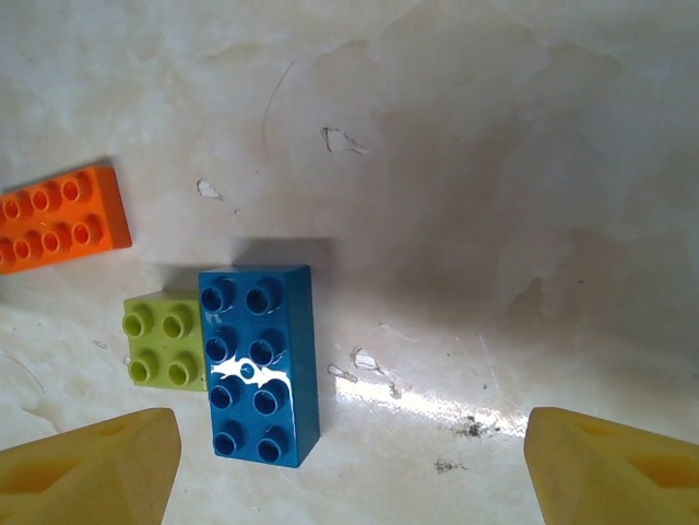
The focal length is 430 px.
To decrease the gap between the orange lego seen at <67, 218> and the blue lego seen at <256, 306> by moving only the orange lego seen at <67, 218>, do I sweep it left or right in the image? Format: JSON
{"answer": "right"}

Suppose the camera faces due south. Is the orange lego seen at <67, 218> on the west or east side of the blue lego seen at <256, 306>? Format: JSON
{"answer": "east"}

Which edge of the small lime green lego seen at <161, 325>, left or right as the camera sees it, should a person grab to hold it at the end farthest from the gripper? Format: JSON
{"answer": "left"}

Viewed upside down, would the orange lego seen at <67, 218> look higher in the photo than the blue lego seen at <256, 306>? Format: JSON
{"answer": "no"}

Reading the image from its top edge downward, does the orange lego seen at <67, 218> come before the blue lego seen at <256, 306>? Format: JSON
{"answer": "yes"}

